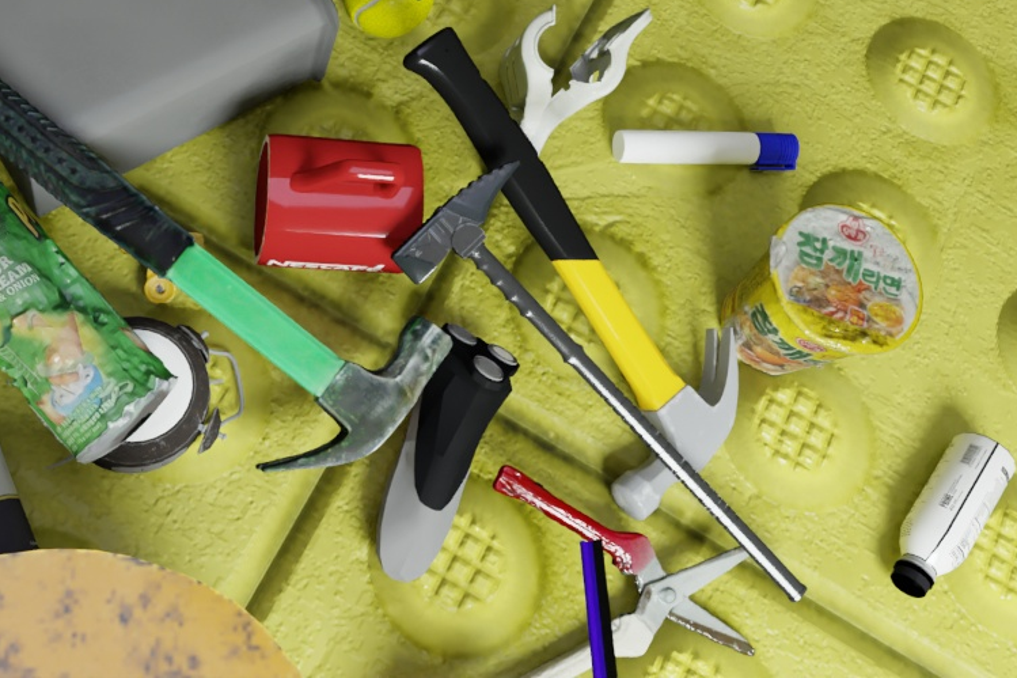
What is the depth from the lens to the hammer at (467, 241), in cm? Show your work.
Edge pixels: (500, 165), (796, 601)
Physical size across the line of sight ~ 31.9 cm
Apparent size = sqrt((796 - 500)**2 + (601 - 165)**2) = 527 px
Focal length ~ 1250 px
Depth = focal length * physical size / apparent size = 1250 * 31.9 / 527 = 75.7 cm
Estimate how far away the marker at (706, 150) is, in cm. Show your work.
Edge pixels: (611, 147), (799, 152)
Physical size across the line of sight ~ 13.5 cm
Apparent size = sqrt((799 - 611)**2 + (152 - 147)**2) = 188 px
Depth = focal length * physical size / apparent size = 1250 * 13.5 / 188 = 89.8 cm
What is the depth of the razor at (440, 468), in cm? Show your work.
Edge pixels: (484, 341), (391, 577)
Physical size across the line of sight ~ 15.4 cm
Apparent size = sqrt((484 - 391)**2 + (577 - 341)**2) = 254 px
Depth = focal length * physical size / apparent size = 1250 * 15.4 / 254 = 75.8 cm
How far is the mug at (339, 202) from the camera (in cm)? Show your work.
Edge pixels: (255, 200), (424, 200)
Physical size across the line of sight ~ 10.5 cm
Apparent size = 424 - 255 = 169 px
Depth = focal length * physical size / apparent size = 1250 * 10.5 / 169 = 77.7 cm
